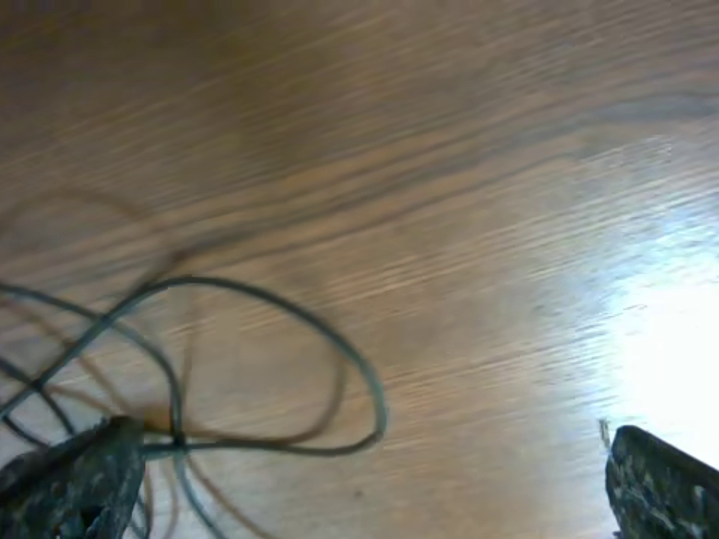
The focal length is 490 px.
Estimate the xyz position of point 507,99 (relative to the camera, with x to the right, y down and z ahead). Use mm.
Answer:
(53, -61, 172)

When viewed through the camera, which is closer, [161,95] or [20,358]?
[161,95]

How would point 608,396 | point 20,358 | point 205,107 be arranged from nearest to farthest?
point 205,107, point 608,396, point 20,358

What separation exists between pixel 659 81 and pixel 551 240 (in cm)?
6.6

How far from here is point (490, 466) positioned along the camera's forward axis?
227mm

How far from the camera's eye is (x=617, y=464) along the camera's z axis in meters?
0.090

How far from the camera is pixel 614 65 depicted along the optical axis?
0.164 metres

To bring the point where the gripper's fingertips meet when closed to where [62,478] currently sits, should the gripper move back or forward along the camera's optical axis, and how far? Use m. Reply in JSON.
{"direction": "back", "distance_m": 0.021}

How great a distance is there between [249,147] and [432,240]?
79 millimetres

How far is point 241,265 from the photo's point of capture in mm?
204

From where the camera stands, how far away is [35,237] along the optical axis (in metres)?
0.209

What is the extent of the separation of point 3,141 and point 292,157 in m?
0.116

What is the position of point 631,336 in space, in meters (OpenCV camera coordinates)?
(0.113, 0.028, 0.197)

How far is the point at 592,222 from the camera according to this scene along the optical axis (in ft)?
0.601

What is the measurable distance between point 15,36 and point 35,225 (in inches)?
2.85

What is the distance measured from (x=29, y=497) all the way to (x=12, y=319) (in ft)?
0.635

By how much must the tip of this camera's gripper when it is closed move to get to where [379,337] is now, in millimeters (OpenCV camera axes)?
(5, -5, 115)

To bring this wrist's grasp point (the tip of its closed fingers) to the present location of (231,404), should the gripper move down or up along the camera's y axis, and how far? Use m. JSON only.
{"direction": "down", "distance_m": 0.029}

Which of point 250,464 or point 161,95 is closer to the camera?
point 161,95

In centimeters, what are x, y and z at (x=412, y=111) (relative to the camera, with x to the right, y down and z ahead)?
(2.0, -5.8, 17.7)

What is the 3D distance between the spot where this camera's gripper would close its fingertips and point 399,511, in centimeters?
17.1

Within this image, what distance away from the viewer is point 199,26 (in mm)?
174

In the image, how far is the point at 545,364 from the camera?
0.675ft

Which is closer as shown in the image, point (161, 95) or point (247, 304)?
point (161, 95)

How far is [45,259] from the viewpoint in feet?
0.697

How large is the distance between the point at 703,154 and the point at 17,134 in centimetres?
26.2

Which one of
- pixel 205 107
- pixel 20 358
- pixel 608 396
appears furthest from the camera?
pixel 20 358
